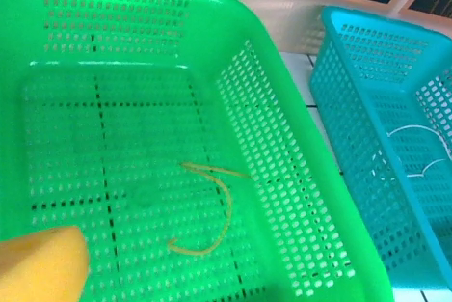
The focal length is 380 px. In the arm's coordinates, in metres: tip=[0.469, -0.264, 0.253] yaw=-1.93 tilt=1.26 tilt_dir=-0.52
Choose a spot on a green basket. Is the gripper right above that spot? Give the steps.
Green basket: pixel (279, 77)
Spot straight below the gripper: below the image
Error right in the image ≈ 0.074 m
Error up in the image ≈ 0.231 m
Image right, in the arm's axes = (cos(yaw), sin(yaw)) = (cos(-1.93), sin(-1.93)) = (-0.352, -0.936)
Image up, in the arm's axes = (-sin(yaw), cos(yaw)) = (0.936, -0.352)
Move = error right × image right + error up × image up = 0.074 × (-0.352, -0.936) + 0.231 × (0.936, -0.352) = (0.190, -0.151) m
Goal = tip + move = (0.469, -0.264) + (0.190, -0.151) = (0.659, -0.415) m
Length of the move = √(0.190² + (-0.151)²) = 0.243 m
Lined up (within 0.02 m)? 0.243 ≥ 0.02, so no
